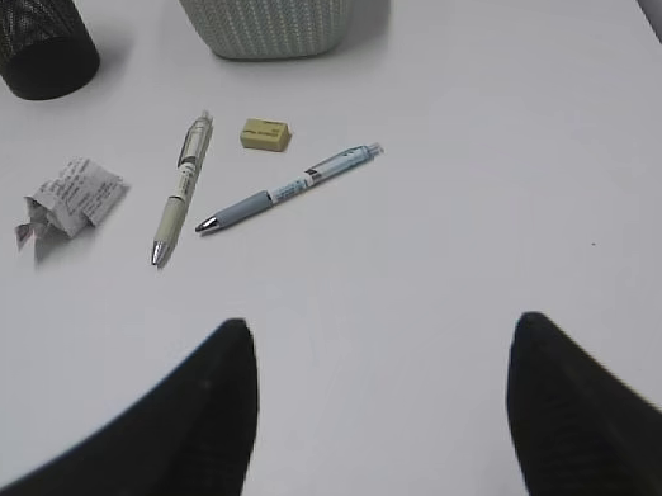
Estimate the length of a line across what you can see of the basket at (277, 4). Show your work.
Real span ~ 13.3 cm
Edges: (183, 6), (351, 6)
Span in pixels = 351 - 183 = 168 px
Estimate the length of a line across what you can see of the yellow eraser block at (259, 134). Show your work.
Real span ~ 3.6 cm
Edges: (241, 132), (289, 138)
Span in pixels = sqrt((289 - 241)**2 + (138 - 132)**2) = 48 px
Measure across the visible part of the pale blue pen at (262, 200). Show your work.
Real span ~ 14.3 cm
Edges: (198, 231), (380, 145)
Span in pixels = sqrt((380 - 198)**2 + (231 - 145)**2) = 201 px
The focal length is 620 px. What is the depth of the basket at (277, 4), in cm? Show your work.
Distance from the camera = focal length * real span / span in pixels = 620 * 13.3 / 168 = 49.1 cm
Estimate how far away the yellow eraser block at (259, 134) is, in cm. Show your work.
Distance from the camera = focal length * real span / span in pixels = 620 * 3.6 / 48 = 46.5 cm
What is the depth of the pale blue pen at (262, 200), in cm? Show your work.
Distance from the camera = focal length * real span / span in pixels = 620 * 14.3 / 201 = 44.1 cm
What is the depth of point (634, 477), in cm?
6.9
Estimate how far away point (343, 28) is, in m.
0.53
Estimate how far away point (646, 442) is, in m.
0.08
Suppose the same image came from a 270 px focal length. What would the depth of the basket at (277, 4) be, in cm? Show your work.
Distance from the camera = focal length * real span / span in pixels = 270 * 13.3 / 168 = 21.4 cm
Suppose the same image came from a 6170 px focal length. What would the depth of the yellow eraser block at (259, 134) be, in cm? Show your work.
Distance from the camera = focal length * real span / span in pixels = 6170 * 3.6 / 48 = 462.8 cm
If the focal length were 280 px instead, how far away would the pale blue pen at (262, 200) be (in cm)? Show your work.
Distance from the camera = focal length * real span / span in pixels = 280 * 14.3 / 201 = 19.9 cm
